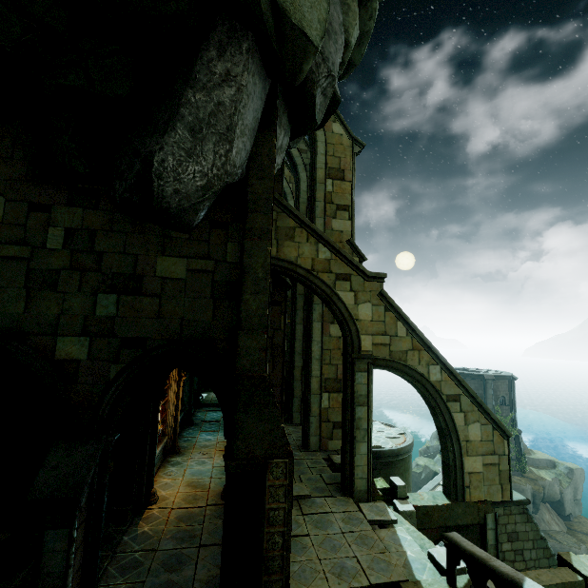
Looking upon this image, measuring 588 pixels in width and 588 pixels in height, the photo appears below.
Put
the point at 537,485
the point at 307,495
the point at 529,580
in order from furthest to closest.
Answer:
1. the point at 537,485
2. the point at 307,495
3. the point at 529,580

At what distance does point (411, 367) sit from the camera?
10.9 m

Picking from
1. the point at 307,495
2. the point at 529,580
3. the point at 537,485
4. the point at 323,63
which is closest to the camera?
the point at 529,580

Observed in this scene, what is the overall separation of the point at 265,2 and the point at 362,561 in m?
11.6

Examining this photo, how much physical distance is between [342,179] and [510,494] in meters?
15.1

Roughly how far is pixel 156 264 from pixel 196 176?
185cm

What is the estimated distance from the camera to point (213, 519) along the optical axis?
28.2ft

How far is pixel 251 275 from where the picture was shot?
20.1ft

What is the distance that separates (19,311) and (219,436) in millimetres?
12204

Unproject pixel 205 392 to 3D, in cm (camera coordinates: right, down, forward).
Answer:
(-757, 839, 2591)

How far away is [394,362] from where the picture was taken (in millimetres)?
10827

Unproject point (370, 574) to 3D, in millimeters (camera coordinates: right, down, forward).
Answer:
(1696, 6194, 6710)

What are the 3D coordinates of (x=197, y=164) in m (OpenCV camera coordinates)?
(-1.73, -2.33, 5.47)

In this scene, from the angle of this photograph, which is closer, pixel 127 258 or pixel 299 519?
pixel 127 258

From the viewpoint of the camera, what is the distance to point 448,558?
21.2ft

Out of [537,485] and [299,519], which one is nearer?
[299,519]

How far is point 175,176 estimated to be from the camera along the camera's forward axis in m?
5.35

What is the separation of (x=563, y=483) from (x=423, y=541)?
36239 millimetres

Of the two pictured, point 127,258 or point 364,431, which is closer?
point 127,258

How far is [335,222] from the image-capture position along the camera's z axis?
15.6m

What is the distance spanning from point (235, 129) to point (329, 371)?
37.8 feet

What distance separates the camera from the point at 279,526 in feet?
18.1

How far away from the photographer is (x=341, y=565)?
6964mm
